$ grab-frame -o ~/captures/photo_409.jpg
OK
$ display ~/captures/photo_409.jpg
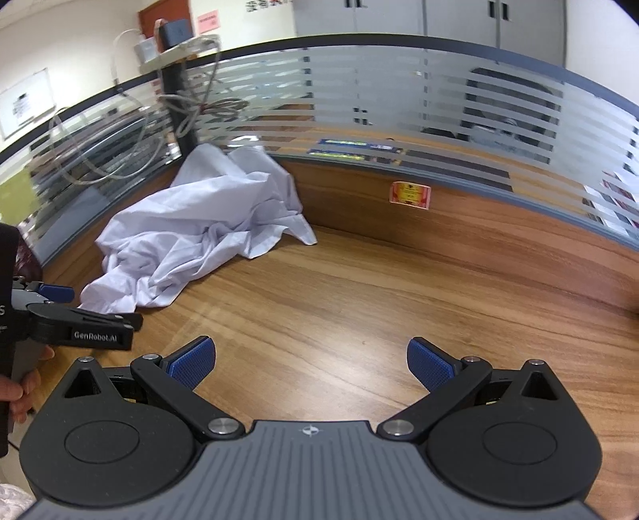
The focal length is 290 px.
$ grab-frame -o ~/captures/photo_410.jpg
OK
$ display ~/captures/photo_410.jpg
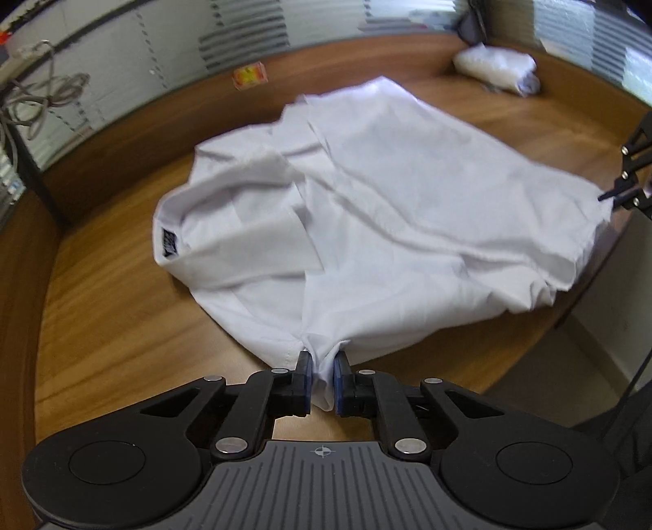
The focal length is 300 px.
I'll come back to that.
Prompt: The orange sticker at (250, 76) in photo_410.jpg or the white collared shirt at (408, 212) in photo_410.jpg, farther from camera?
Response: The more distant is the orange sticker.

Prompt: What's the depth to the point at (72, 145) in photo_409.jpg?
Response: It's 37.2 cm away.

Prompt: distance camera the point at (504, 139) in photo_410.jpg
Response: Roughly 36.5 cm.

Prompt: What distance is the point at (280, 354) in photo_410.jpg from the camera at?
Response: I'd say 17.6 cm.

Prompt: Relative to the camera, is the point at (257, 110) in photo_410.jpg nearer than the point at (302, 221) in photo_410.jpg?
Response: No.

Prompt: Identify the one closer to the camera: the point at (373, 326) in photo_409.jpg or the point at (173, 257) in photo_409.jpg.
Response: The point at (373, 326) in photo_409.jpg sits closer.

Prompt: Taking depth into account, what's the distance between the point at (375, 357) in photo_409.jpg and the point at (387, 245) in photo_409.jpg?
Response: 22.5 cm

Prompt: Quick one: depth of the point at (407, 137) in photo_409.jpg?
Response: Maybe 36.4 cm.

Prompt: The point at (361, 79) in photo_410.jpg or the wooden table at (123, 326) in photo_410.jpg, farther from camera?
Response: The point at (361, 79) in photo_410.jpg is more distant.

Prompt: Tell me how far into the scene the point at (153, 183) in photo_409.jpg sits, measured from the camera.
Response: Its depth is about 53.5 cm.

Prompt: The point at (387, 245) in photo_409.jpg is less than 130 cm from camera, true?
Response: Yes.

